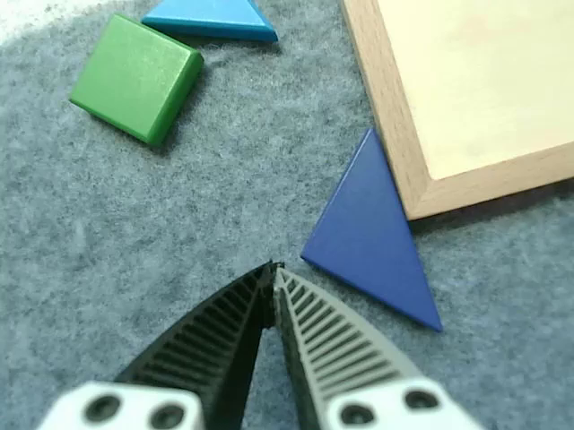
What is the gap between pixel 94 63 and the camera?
138 millimetres

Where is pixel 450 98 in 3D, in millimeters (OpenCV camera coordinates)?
(52, -37, 128)

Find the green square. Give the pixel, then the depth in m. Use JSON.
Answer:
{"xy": [137, 75], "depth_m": 0.136}

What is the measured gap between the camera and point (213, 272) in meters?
0.138

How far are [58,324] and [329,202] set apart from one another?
0.347 ft

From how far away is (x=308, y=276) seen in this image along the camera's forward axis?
133mm

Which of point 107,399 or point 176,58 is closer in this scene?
point 107,399

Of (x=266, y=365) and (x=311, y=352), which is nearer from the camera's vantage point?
(x=311, y=352)

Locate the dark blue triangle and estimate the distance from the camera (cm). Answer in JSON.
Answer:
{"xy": [373, 233], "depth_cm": 12.3}

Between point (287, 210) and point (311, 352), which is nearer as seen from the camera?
point (311, 352)

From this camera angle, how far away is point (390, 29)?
0.436 ft

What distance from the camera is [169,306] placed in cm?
14.0

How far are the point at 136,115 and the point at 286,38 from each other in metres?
0.057

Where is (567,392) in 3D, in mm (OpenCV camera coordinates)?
(83, 53, 119)

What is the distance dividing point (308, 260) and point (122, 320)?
7.0 cm

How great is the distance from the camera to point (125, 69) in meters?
0.137

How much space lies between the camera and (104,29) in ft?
0.497

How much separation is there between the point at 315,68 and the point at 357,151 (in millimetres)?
34

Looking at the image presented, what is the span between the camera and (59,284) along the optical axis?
5.76 inches
